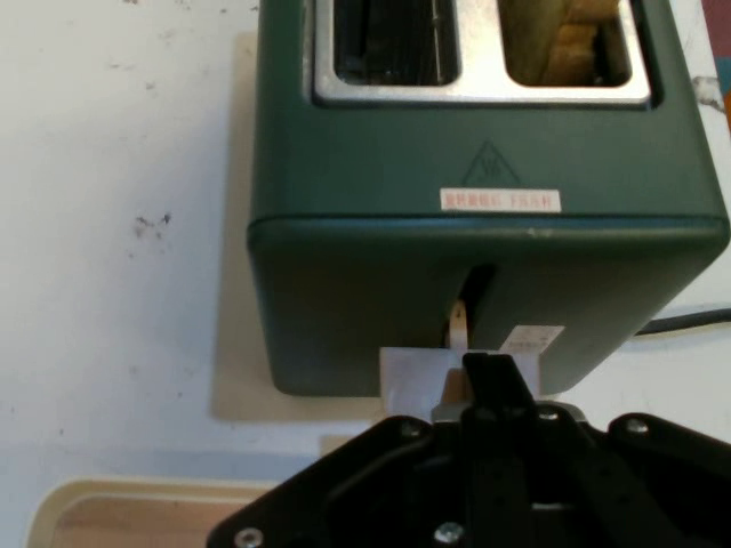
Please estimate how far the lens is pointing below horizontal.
66 deg
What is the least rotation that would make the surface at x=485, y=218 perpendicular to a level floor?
78 deg
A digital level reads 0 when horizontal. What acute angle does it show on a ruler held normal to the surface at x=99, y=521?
88 deg
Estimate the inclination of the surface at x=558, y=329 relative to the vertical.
0 deg
